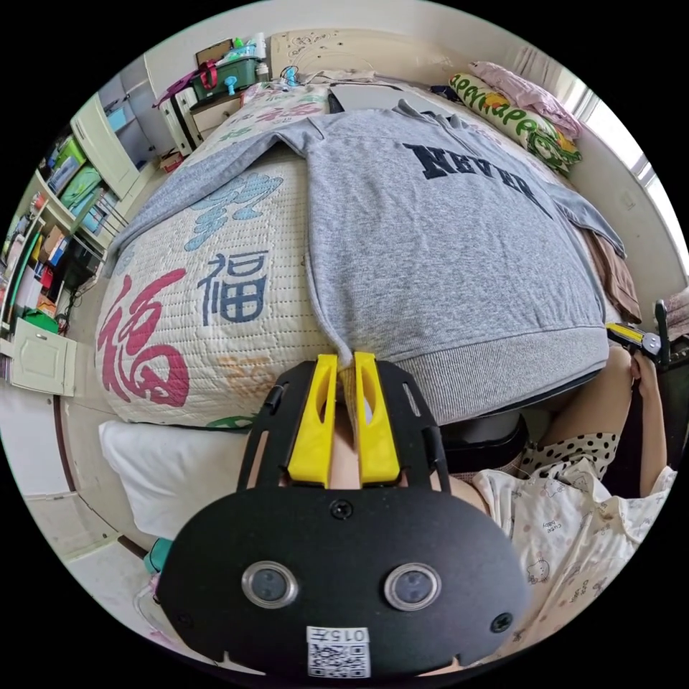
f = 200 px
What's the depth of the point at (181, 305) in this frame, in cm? around 19.8 centimeters
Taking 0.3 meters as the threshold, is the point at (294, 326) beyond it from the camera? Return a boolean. false
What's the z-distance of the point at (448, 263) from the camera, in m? around 0.218 meters
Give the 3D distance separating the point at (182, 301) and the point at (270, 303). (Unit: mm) around 124 millimeters
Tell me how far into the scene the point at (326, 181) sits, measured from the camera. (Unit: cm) around 24.6 centimeters
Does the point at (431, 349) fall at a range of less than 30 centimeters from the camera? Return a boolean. true
